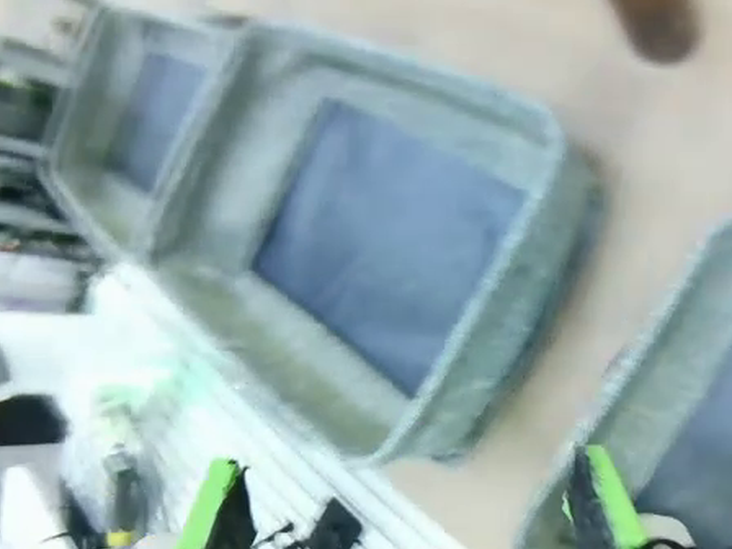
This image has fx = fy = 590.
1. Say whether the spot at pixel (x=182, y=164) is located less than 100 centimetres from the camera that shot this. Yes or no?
yes
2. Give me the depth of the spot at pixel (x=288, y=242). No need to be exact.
50 centimetres
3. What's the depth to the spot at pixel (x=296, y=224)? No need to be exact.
50 centimetres
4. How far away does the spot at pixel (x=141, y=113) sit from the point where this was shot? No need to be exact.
67 centimetres
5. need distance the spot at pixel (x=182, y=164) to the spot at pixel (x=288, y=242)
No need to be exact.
11 centimetres
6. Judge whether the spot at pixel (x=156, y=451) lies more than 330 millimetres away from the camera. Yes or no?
yes
